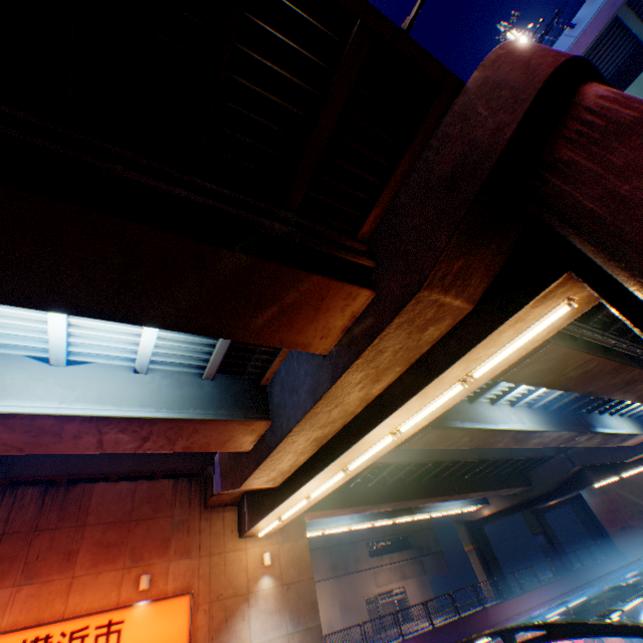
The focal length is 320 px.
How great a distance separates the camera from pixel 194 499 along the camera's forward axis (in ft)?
46.0

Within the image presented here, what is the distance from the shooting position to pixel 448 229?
16.5ft

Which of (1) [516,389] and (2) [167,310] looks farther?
(1) [516,389]

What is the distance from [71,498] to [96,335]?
8787 millimetres

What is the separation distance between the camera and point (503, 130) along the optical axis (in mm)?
4504

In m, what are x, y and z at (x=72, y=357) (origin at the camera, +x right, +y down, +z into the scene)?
(-6.22, 0.89, 8.05)

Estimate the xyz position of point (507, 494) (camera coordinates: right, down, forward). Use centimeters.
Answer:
(1931, 1796, 3331)

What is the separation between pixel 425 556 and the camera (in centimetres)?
4466

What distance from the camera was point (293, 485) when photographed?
1062cm

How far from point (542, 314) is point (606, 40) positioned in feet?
83.9

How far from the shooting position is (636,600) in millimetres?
13602

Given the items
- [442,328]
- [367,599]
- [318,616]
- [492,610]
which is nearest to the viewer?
[442,328]

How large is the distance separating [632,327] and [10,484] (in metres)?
18.7

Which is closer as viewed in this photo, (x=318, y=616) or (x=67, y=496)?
(x=67, y=496)

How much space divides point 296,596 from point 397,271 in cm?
1473

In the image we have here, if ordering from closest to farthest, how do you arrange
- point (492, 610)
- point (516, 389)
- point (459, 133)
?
point (459, 133) → point (516, 389) → point (492, 610)

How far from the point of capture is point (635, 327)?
159 inches

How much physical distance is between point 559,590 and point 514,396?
21.3 meters

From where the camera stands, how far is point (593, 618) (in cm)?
1217

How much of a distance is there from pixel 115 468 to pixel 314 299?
1297cm

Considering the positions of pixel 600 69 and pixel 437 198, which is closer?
pixel 437 198

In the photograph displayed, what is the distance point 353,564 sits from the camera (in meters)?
39.4

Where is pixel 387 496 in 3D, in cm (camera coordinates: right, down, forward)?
(469, 1248, 2289)
